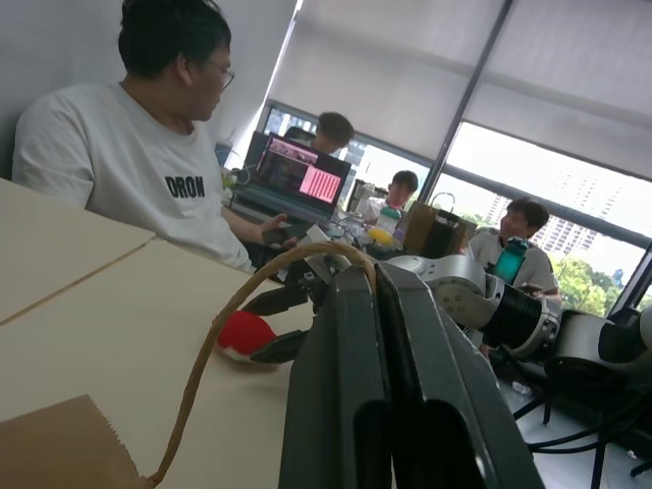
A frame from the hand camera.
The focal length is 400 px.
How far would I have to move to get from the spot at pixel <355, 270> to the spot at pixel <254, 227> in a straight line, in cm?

About 110.4 cm

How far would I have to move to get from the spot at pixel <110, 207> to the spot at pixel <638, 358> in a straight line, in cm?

About 86.8 cm

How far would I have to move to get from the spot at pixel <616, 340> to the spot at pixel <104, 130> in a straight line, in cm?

About 88.3 cm

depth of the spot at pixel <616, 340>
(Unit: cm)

About 34.2 cm

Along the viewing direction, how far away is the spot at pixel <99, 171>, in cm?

About 79.0 cm

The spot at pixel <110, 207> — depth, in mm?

About 821 mm

